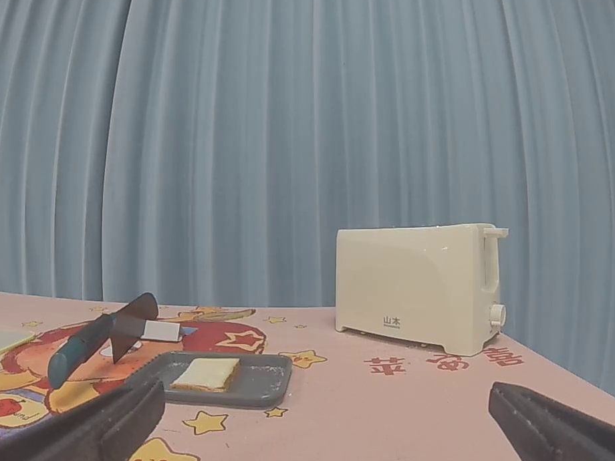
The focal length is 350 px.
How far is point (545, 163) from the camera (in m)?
1.235
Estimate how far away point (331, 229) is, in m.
1.214
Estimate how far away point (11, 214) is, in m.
1.242
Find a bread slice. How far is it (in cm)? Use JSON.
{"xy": [206, 374], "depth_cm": 32.6}
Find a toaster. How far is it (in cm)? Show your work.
Location: (425, 285)
Opposite edges: (420, 342), (422, 227)
Size in pixels = √((422 - 420)² + (342 - 227)²) = 115 px
Physical size ≈ 15.0 cm
Distance from the camera = focal length · physical size / size in pixels = 350 · 15.0 / 115 = 45.7 cm
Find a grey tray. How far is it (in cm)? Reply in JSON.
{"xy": [260, 381], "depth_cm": 33.2}
